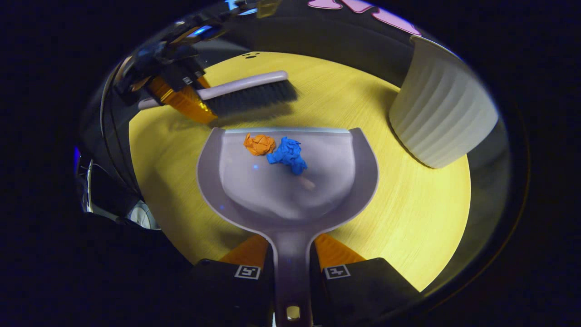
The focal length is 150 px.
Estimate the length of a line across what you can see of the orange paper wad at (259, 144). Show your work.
Actual size ≈ 4.2 cm
Edges: (243, 143), (275, 146)
Apparent size = √((275 − 243)² + (146 − 143)²) = 32 px
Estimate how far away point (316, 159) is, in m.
0.180
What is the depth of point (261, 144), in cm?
17.6
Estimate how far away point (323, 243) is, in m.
0.106
